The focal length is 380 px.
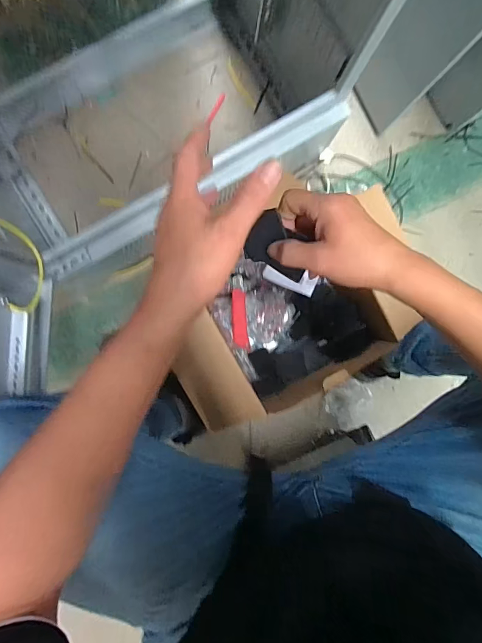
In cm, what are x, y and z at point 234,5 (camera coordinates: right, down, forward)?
(-1.3, -64.5, 78.0)

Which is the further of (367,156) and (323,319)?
(367,156)

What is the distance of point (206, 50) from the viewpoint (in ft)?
2.672

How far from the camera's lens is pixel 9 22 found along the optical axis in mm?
766

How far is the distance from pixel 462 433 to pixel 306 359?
0.333 metres

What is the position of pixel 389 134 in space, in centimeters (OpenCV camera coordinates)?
(32.7, -41.4, 84.4)

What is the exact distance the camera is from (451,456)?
1.486 feet

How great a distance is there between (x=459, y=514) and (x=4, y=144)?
985 mm

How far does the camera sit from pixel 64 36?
2.684 feet

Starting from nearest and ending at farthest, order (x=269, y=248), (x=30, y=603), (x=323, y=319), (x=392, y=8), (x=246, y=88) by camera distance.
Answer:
(x=30, y=603)
(x=269, y=248)
(x=392, y=8)
(x=323, y=319)
(x=246, y=88)

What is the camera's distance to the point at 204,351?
62.1 centimetres

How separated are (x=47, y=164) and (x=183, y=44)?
0.374 metres

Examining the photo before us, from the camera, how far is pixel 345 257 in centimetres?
34.8

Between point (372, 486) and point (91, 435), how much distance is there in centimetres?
33.9

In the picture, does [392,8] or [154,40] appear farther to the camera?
[154,40]

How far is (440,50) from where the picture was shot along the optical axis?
62.8 centimetres

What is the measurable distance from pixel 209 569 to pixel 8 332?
39.9 centimetres

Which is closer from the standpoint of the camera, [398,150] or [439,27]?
[439,27]

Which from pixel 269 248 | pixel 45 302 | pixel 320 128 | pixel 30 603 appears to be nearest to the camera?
pixel 30 603

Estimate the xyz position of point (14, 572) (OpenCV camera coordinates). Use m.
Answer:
(-0.147, 0.162, 0.248)

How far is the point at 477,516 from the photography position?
0.431 metres

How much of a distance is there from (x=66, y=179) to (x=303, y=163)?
50.4cm

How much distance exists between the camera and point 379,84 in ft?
2.496
